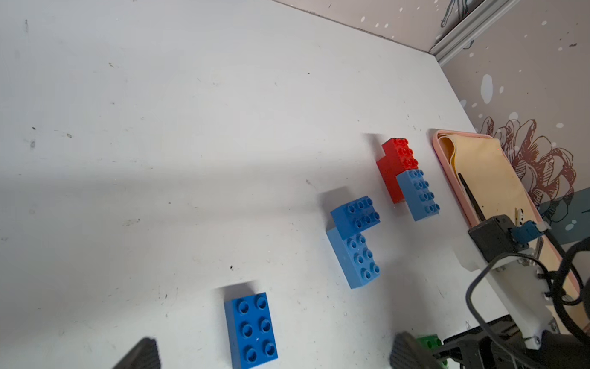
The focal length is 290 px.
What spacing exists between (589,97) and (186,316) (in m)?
0.816

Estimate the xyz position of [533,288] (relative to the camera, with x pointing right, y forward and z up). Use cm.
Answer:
(19.2, 25.1, -7.9)

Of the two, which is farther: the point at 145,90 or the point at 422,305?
the point at 422,305

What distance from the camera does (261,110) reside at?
358mm

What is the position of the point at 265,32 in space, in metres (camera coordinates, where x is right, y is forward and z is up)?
(-0.046, 0.430, 0.215)

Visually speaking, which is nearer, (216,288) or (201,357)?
(201,357)

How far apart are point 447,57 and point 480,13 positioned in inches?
4.33

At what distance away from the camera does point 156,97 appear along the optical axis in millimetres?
283

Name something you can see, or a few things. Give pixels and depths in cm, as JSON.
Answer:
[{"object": "pink tray", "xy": [441, 141], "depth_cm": 55.3}]

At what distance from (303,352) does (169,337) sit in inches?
4.73

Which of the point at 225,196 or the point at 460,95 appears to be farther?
the point at 460,95

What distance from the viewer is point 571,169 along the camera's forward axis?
64.4cm

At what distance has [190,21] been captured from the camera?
0.355 metres

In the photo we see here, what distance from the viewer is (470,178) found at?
0.572 m

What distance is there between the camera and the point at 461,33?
0.772m

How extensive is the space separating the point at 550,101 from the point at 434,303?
0.557m

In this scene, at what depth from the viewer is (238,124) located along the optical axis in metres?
0.328

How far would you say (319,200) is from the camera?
1.142 ft
